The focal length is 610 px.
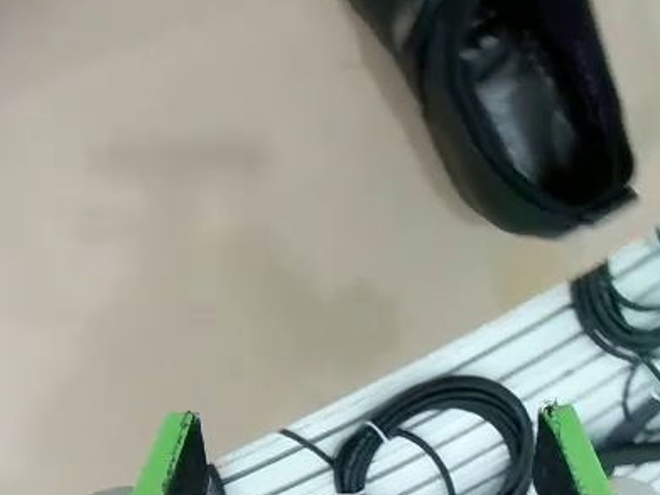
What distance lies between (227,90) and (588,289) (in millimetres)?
349

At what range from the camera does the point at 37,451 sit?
0.314 metres

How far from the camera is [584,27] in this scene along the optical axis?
21.7 centimetres

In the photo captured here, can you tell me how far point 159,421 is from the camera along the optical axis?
0.319m

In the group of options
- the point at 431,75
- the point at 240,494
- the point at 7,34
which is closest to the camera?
the point at 431,75

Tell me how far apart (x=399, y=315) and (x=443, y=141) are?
105mm

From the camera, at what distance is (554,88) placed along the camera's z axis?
249mm

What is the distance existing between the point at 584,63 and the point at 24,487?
1.227 ft

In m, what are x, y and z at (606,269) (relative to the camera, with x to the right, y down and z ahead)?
(0.235, 0.018, 0.484)

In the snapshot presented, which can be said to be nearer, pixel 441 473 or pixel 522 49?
pixel 522 49

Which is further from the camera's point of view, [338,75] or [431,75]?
[338,75]

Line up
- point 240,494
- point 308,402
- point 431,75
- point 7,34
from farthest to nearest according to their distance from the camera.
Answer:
1. point 240,494
2. point 308,402
3. point 7,34
4. point 431,75

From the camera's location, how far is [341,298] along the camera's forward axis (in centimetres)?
31.9

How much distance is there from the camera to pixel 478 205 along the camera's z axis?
26.8 cm

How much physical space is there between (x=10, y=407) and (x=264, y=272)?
0.550 ft

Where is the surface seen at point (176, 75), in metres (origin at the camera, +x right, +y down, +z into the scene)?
(-0.076, -0.084, 0.285)

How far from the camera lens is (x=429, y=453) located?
1.621ft

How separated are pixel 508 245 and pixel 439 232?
4.1cm

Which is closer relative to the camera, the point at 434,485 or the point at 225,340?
the point at 225,340

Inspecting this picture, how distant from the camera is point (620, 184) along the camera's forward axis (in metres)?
0.231

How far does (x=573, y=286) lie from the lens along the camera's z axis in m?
0.490

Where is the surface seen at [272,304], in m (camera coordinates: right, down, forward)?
(-0.030, 0.030, 0.314)

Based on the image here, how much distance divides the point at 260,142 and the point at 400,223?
3.26 inches
